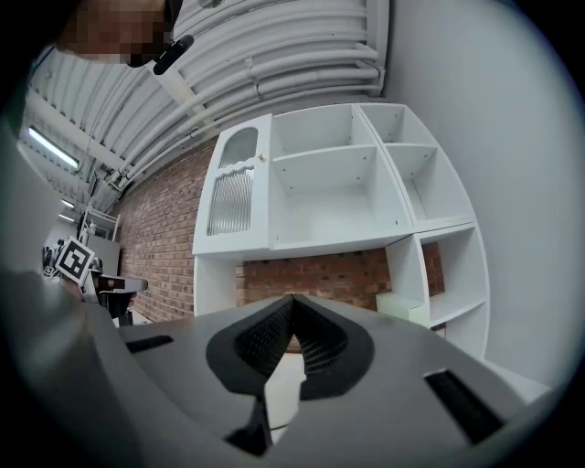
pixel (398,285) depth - 40.3 cm.
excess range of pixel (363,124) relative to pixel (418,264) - 17.0 cm.
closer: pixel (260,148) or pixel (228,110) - Pixel (260,148).
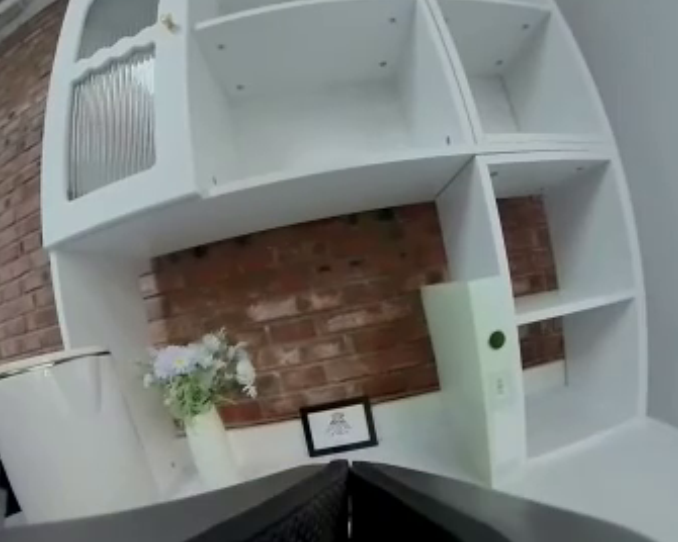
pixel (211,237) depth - 63.2 cm.
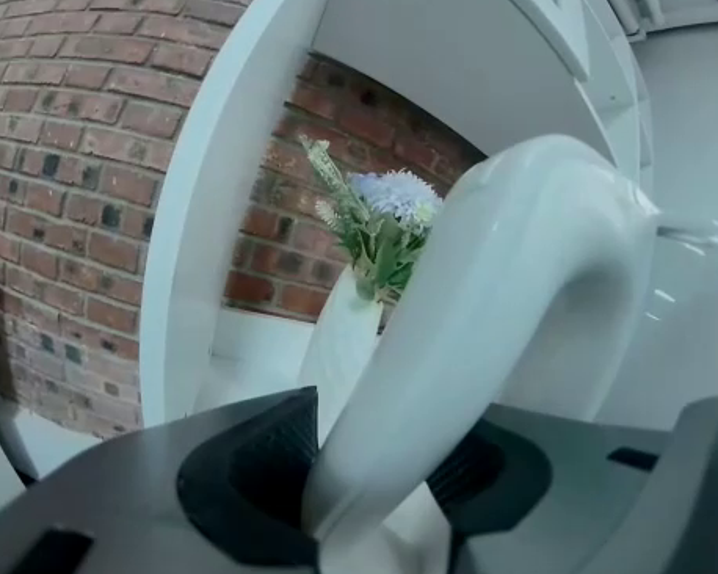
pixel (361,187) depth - 21.1 cm.
